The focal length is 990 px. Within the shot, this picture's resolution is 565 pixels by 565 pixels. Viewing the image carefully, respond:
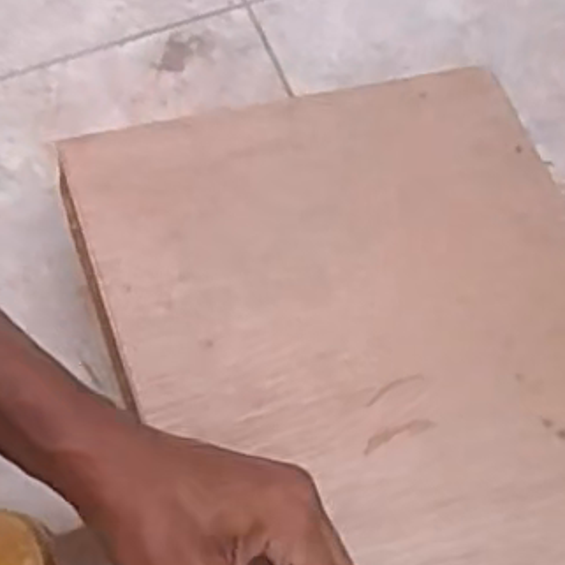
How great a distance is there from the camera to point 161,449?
0.393m

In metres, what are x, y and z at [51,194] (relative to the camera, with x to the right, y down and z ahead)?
(-0.160, -0.061, 0.717)

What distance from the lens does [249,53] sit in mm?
773

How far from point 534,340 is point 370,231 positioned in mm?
116

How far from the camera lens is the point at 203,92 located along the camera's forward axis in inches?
29.78

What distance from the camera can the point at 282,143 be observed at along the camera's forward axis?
2.003 feet

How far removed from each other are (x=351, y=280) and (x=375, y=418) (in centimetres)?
8.5

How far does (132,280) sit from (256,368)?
87 millimetres

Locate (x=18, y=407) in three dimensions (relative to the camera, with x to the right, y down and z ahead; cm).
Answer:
(-9.8, 4.7, 38.1)

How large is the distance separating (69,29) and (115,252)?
0.287 metres

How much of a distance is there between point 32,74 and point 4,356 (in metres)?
0.429

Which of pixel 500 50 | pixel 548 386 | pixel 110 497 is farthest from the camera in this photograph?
pixel 500 50

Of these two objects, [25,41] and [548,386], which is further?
[25,41]

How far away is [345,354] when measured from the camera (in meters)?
0.544

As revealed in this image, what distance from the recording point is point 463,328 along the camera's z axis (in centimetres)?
56.2

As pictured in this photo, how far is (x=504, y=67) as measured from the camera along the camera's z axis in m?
0.735

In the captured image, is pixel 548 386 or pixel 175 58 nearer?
pixel 548 386

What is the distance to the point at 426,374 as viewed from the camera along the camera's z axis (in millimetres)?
545

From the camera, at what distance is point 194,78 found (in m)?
0.761

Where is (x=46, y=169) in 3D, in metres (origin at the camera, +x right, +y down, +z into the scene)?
(-0.166, -0.080, 0.731)

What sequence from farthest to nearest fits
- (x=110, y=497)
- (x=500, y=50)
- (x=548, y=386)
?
(x=500, y=50) > (x=548, y=386) > (x=110, y=497)

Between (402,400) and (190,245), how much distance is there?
0.151m
